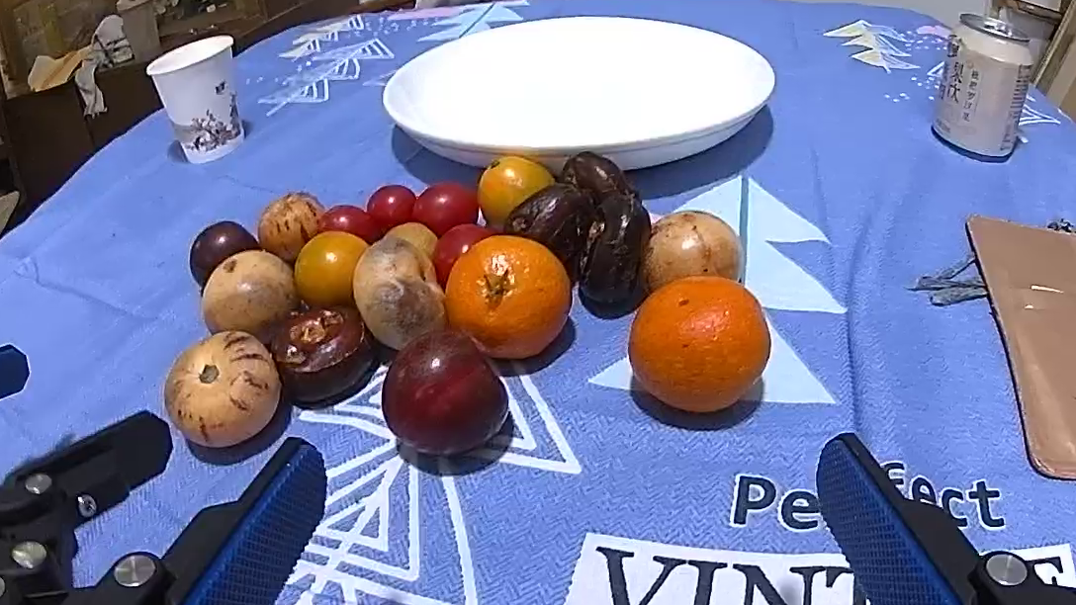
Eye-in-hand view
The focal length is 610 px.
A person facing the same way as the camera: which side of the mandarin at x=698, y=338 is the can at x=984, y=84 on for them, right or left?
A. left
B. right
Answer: B.
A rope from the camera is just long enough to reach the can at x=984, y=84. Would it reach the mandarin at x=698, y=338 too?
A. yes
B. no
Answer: A.
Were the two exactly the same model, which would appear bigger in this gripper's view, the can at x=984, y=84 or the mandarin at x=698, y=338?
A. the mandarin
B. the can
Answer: A.
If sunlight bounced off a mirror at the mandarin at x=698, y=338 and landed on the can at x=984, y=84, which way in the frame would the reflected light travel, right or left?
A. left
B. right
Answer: B.
